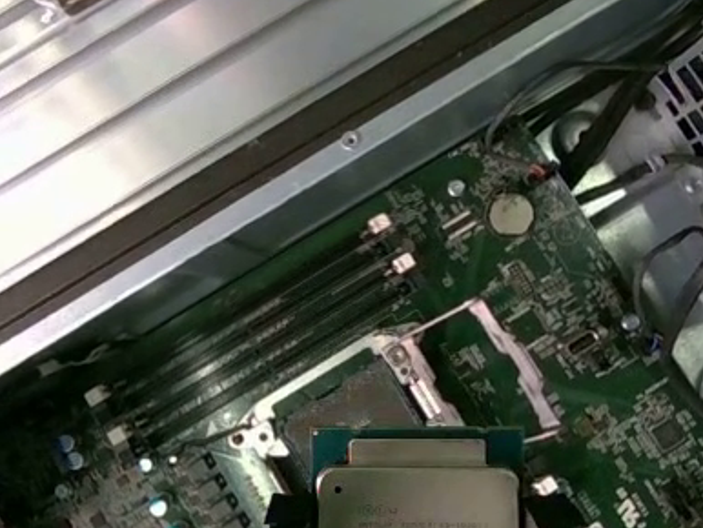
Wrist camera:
distance from camera to the spot at pixel [600, 496] (millimetres)? Just the number. Answer: 325
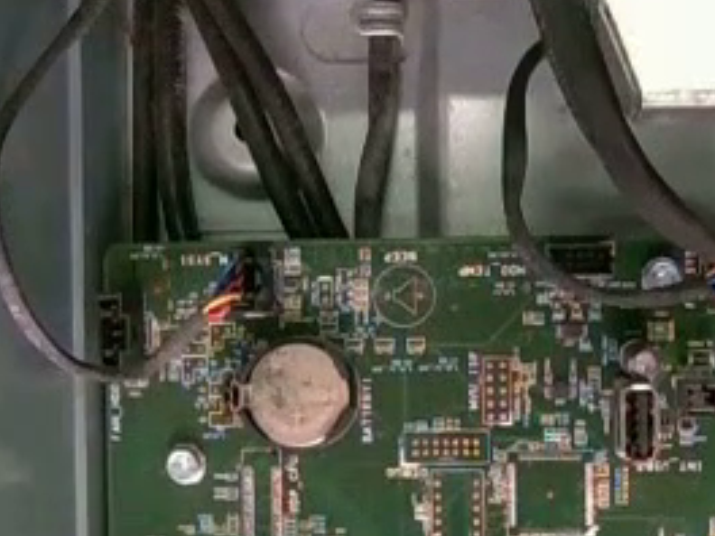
distance from camera to the spot at pixel [380, 534] (millimetres)? Just the number. Answer: 211
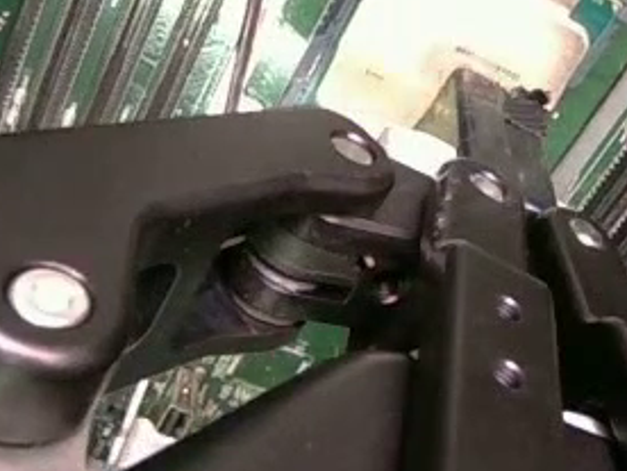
distance from camera to the spot at pixel [344, 155] (millimetres)? Just the number. Answer: 111
